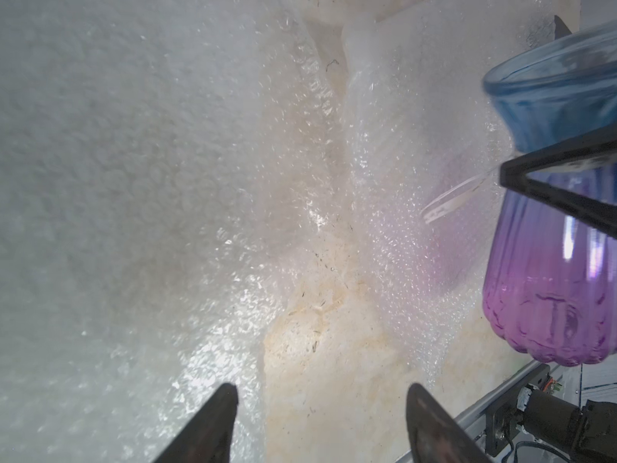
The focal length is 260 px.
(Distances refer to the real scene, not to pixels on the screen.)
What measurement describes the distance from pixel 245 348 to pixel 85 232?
11.2 cm

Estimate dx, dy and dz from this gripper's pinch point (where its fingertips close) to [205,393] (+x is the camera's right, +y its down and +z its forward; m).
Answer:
(-0.066, 0.045, 0.069)

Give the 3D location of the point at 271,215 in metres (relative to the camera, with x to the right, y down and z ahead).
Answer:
(-0.026, -0.010, 0.182)

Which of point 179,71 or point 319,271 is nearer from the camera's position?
point 179,71

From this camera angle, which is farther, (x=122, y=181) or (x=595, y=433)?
(x=595, y=433)

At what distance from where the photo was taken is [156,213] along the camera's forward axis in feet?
0.48

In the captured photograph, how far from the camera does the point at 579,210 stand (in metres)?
0.13

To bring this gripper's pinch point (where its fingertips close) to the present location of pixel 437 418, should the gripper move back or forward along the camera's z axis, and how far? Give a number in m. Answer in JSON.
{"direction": "back", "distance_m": 0.022}

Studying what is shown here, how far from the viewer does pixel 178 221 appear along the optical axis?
15.2 centimetres

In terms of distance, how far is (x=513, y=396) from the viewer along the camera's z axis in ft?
1.23

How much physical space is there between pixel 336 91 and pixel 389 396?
27.0 cm

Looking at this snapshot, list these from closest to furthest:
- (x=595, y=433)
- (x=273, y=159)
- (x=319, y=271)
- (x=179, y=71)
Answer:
(x=179, y=71) → (x=273, y=159) → (x=319, y=271) → (x=595, y=433)

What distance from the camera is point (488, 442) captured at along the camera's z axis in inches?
13.92

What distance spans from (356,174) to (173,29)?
151mm

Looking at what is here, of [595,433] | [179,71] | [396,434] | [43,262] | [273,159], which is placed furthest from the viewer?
[595,433]

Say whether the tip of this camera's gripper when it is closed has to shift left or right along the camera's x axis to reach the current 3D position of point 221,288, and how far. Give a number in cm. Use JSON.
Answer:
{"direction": "left", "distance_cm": 5.6}

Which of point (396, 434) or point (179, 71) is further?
point (396, 434)

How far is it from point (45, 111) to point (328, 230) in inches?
6.78

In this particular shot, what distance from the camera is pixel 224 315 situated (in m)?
0.17

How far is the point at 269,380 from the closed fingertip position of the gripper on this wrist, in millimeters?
109

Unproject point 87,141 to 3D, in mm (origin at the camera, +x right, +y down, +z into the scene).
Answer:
(-110, -42, 130)

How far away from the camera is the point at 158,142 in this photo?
5.72 inches

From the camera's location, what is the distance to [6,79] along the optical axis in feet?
0.38

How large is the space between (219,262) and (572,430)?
1.595 ft

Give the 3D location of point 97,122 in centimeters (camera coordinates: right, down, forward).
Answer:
(-10.7, -5.1, 13.1)

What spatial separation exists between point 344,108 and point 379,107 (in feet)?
0.13

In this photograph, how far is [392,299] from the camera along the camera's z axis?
25.2 centimetres
